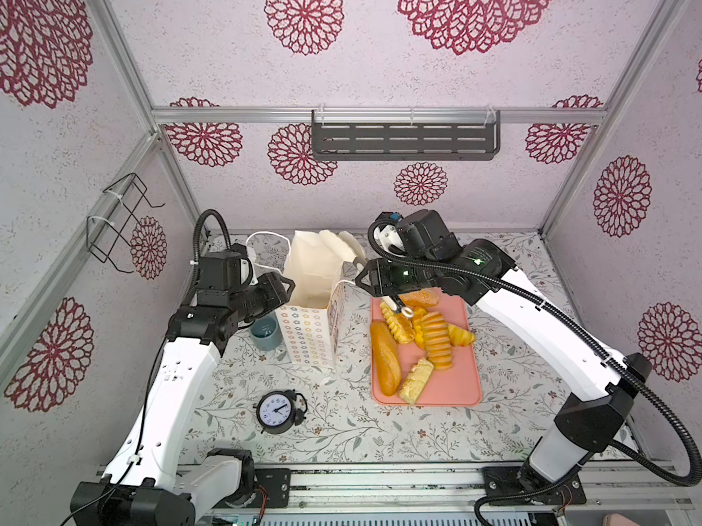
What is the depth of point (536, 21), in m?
0.802
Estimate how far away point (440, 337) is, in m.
0.909
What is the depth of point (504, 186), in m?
1.159
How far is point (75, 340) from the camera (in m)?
0.722
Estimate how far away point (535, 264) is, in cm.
115.4
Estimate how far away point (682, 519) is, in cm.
72.2
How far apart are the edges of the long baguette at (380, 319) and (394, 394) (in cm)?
19.3
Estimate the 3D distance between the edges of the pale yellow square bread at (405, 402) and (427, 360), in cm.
11.1
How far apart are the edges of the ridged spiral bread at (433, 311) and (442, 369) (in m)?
0.145
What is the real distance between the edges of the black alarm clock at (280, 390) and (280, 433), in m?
0.092
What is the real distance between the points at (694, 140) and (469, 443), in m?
0.787
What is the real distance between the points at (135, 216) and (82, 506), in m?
0.632
